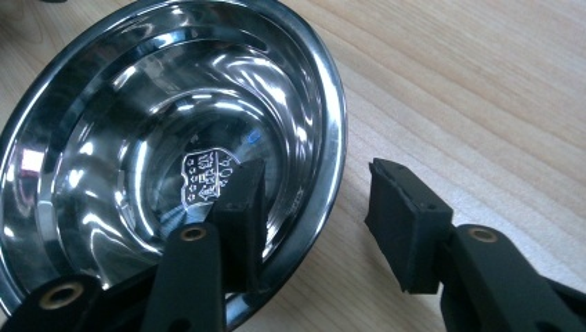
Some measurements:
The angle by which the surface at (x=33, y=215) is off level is 50°.
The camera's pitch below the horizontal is 67°.
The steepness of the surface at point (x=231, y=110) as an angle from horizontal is 27°.
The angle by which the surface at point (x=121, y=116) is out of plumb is 42°.
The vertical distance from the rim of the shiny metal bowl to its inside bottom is 42 millimeters.
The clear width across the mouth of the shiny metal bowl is 121 millimeters.
